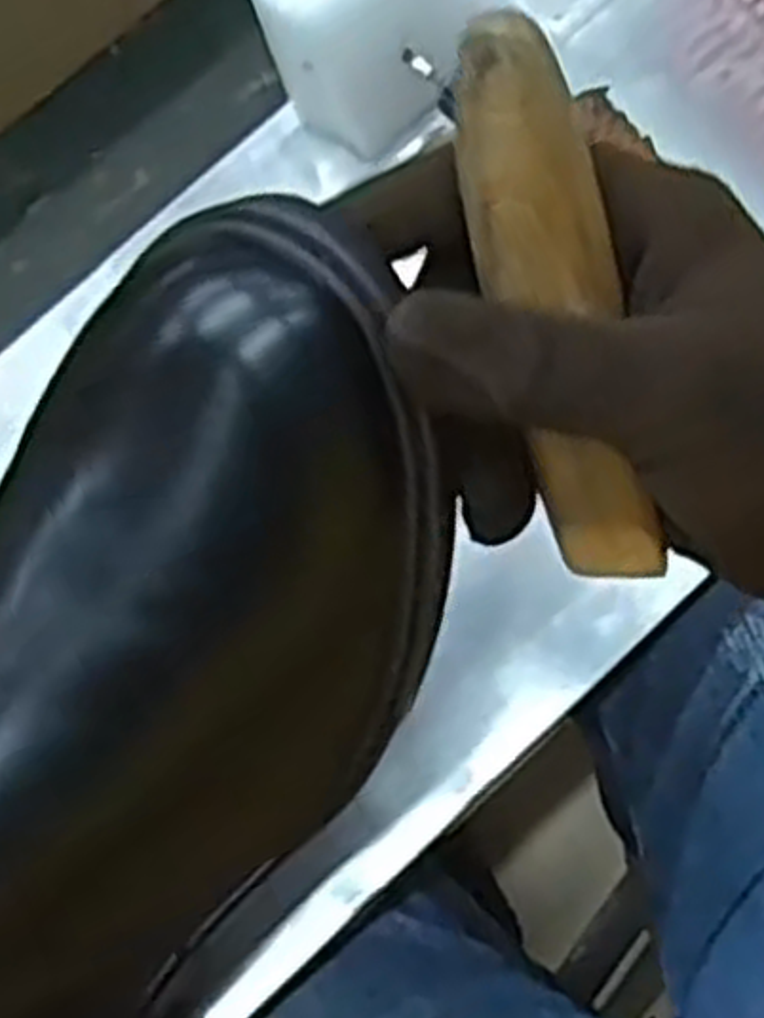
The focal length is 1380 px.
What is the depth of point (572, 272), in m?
0.27
